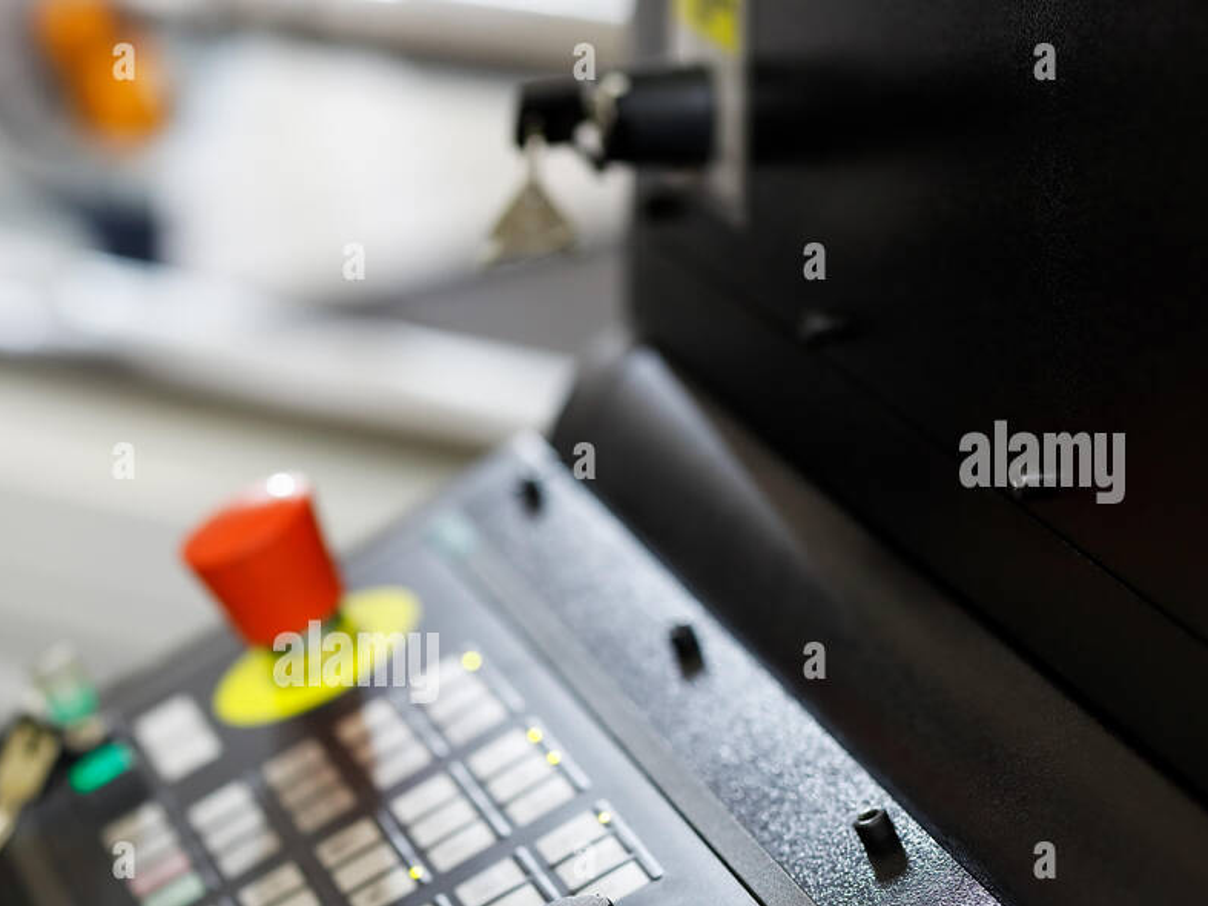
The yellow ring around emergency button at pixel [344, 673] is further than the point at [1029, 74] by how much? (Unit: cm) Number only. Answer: 15.3
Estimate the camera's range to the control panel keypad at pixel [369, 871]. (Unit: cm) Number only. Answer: 79.2
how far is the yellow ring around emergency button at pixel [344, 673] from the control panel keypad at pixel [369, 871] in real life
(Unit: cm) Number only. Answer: 8.7
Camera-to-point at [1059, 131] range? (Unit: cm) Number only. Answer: 69.9
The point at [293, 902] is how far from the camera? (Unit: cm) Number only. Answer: 79.8
